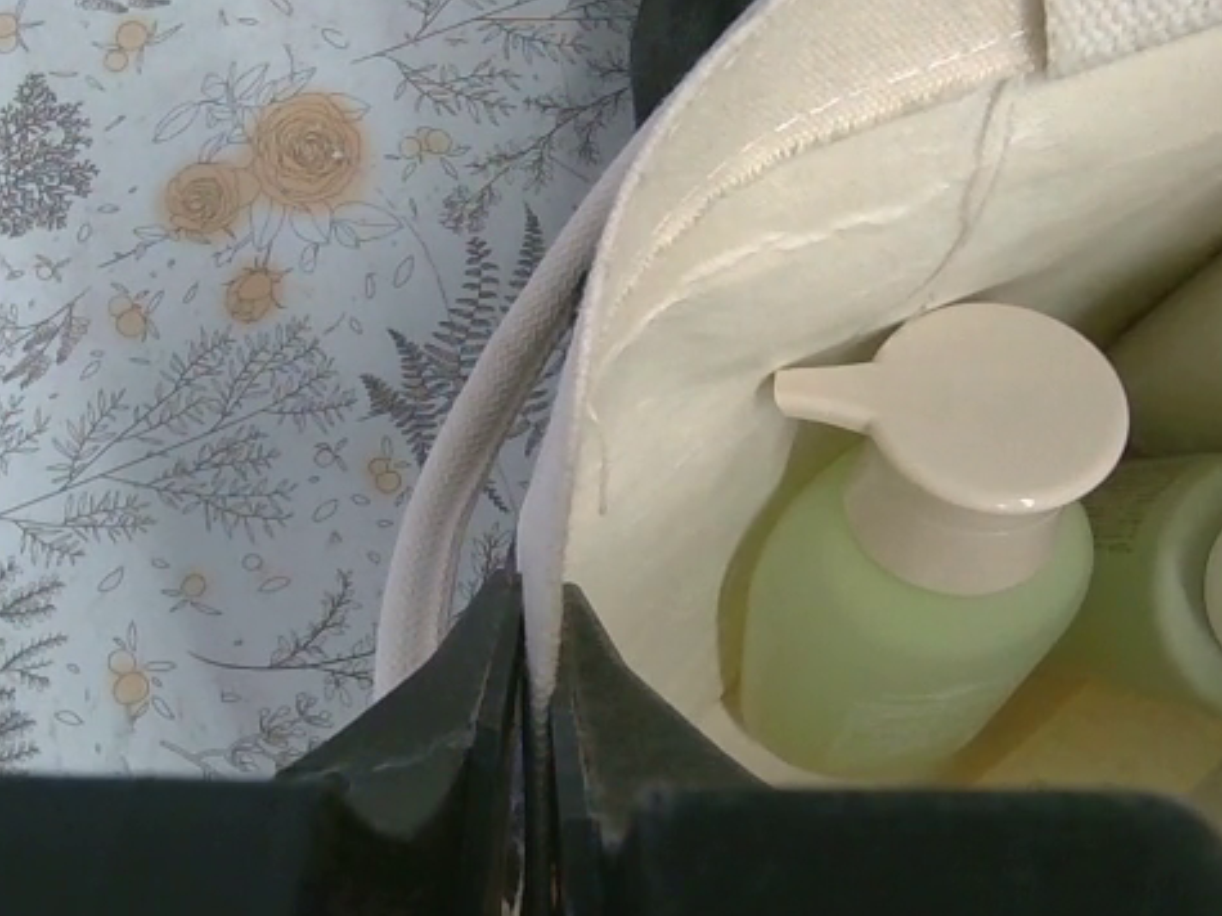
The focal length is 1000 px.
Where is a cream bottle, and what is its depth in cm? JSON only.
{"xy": [919, 577], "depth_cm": 21.3}
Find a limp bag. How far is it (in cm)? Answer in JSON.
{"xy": [1058, 65], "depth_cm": 13.7}
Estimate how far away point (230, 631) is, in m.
0.35
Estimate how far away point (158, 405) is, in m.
0.36
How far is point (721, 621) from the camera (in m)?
0.28
